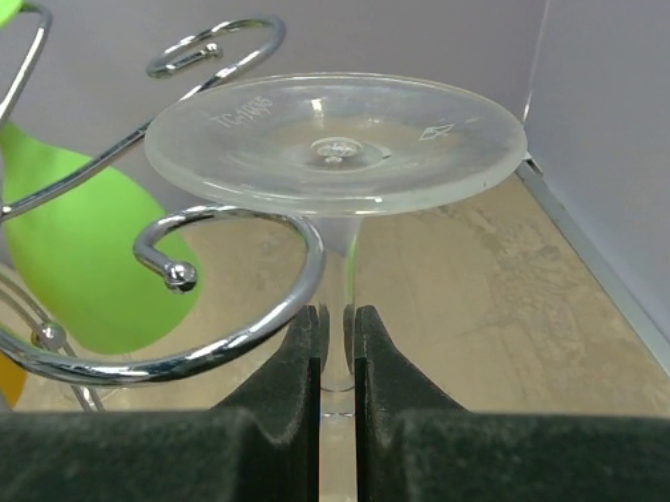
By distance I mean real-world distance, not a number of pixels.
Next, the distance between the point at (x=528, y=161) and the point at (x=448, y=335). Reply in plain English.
From the point at (x=528, y=161) to the point at (x=448, y=335) it is 31.1cm.
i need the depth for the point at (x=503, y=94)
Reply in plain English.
From where the picture was taken, the point at (x=503, y=94) is about 63.8cm away.
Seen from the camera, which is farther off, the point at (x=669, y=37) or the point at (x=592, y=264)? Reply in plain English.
When the point at (x=669, y=37) and the point at (x=592, y=264) are compared by camera distance, the farther is the point at (x=592, y=264).
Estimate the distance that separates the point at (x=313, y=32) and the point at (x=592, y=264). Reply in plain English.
The actual distance between the point at (x=313, y=32) and the point at (x=592, y=264) is close to 37.5cm.
